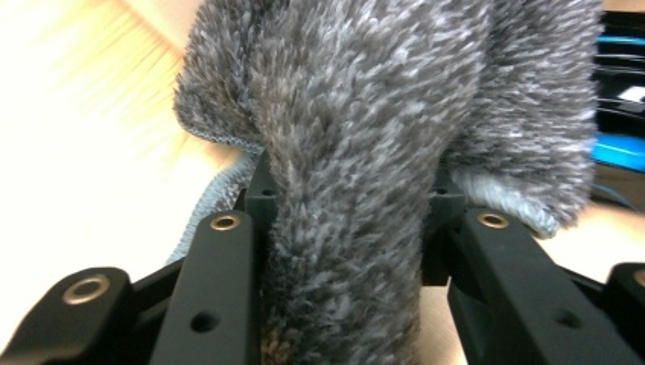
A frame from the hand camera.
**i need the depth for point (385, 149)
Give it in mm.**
Approximately 65 mm

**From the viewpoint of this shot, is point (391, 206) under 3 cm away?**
Nope

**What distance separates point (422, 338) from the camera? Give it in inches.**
Approximately 3.7 in

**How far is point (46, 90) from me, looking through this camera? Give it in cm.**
Approximately 15.2 cm

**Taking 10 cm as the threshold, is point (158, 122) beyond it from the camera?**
Yep

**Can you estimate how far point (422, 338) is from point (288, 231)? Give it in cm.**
Approximately 5.5 cm

